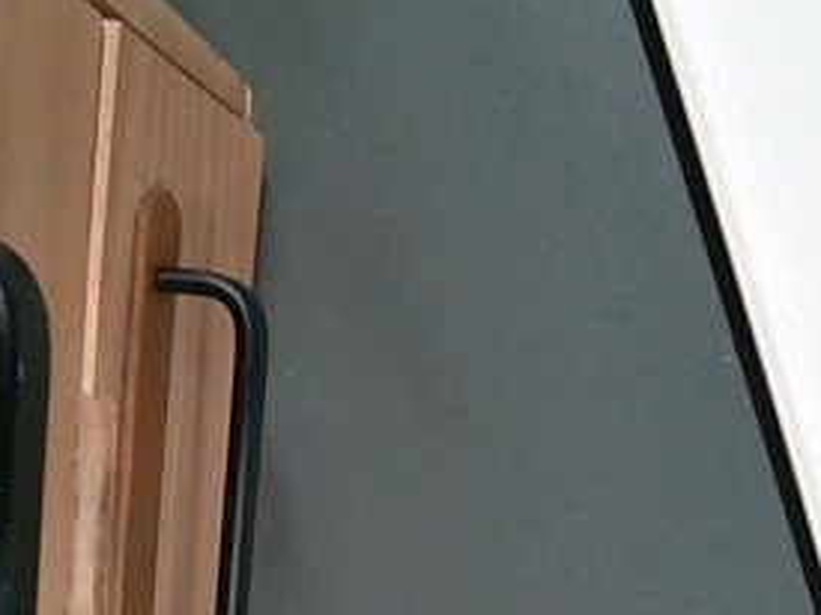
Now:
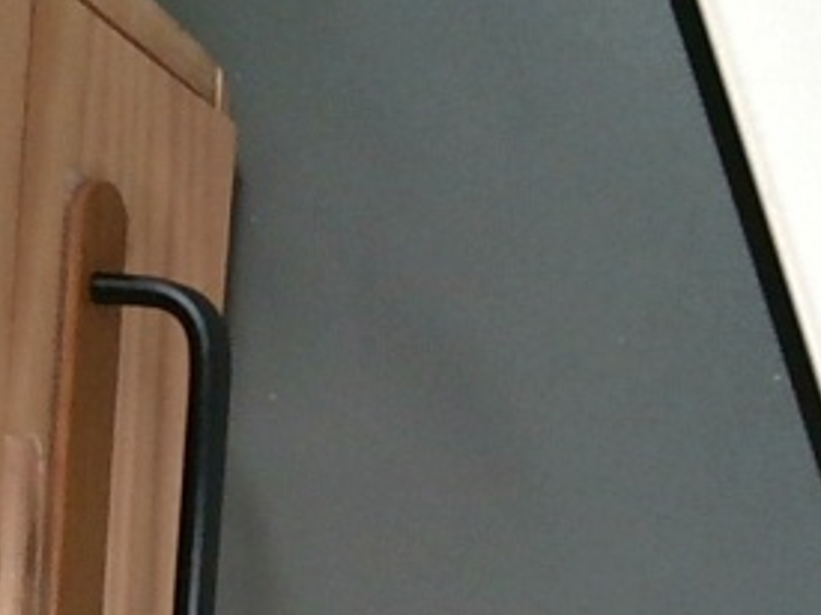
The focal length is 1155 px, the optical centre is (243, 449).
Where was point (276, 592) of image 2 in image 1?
[294, 544]
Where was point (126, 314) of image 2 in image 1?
[179, 302]
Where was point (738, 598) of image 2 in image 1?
[694, 548]
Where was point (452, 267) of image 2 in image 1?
[450, 261]
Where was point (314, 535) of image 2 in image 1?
[329, 494]
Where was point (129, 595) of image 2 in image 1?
[177, 538]
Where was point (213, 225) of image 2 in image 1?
[244, 224]
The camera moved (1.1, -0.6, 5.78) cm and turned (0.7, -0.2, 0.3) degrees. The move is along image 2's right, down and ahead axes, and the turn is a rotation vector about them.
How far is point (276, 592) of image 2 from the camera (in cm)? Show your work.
Match in image 1: (294, 544)
Lens distortion: small
Without the rotation = (294, 544) rotated by (-0.7, 0.2, -0.3) degrees = (299, 558)
Disparity in y = 558 − 592 = -34 px
Pixels from centre = 558 − 449 = 109 px
Depth = (focal length × move down − pixels from centre × move ahead) ÷ disparity = (1155 × (-0.6) − 109 × 5.78) ÷ (-34) = (-693 − 630.02) ÷ (-34) = -1323.02 ÷ (-34) = 38.9 cm
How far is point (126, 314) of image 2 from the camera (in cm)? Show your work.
Match in image 1: (179, 302)
Lens distortion: small
Without the rotation = (179, 302) rotated by (-0.7, 0.2, -0.3) degrees = (182, 317)
Disparity in x = 182 − 126 = 56 px
Pixels from centre = 182 − 243 = -61 px
Depth = (focal length × move right − pixels from centre × move ahead) ÷ disparity = (1155 × 1.1 − (-61) × 5.78) ÷ 56 = (1270.5 − (-352.58)) ÷ 56 = 1623.08 ÷ 56 = 29.0 cm
